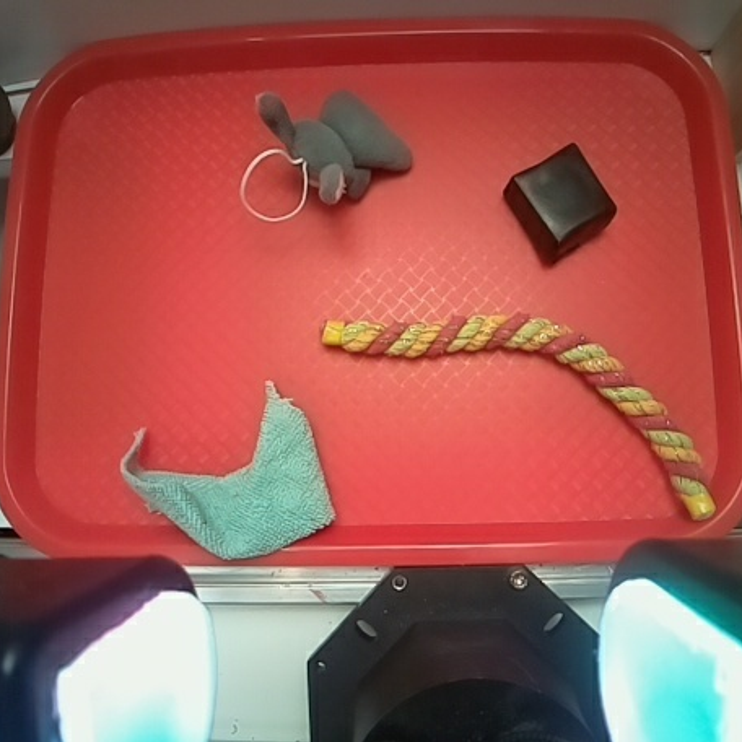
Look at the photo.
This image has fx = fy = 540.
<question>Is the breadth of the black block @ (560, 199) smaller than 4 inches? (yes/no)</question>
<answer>Yes</answer>
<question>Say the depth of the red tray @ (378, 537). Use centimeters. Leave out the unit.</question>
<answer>29.2</answer>
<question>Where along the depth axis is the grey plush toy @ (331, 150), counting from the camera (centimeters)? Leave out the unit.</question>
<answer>28.7</answer>
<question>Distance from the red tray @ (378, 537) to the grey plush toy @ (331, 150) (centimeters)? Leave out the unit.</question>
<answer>21.1</answer>
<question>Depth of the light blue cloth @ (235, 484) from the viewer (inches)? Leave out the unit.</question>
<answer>11.4</answer>
